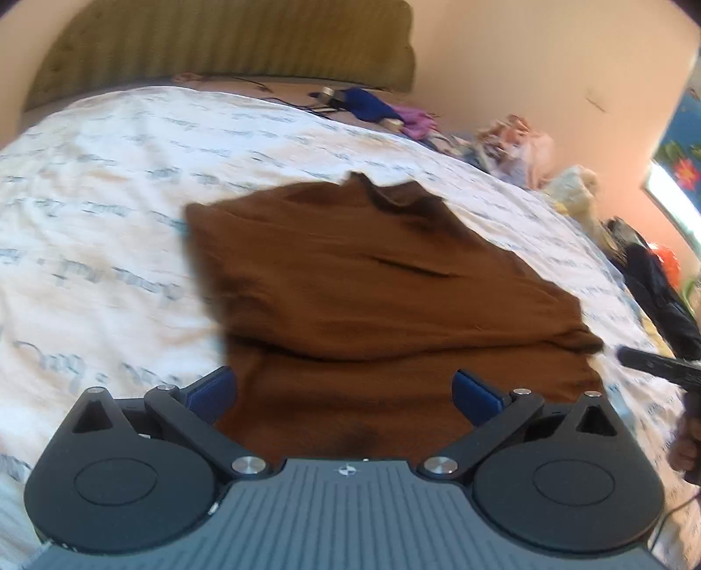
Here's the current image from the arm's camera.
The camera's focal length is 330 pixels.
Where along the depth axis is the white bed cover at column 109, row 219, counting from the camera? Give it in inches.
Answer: 7.7 in
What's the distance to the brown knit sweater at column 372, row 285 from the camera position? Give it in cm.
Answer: 25.8 cm
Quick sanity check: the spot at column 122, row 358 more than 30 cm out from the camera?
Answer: no
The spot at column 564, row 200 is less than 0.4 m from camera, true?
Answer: no
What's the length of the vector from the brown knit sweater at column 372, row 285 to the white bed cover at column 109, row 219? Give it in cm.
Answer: 21.4 cm
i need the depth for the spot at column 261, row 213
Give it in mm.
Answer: 268 mm
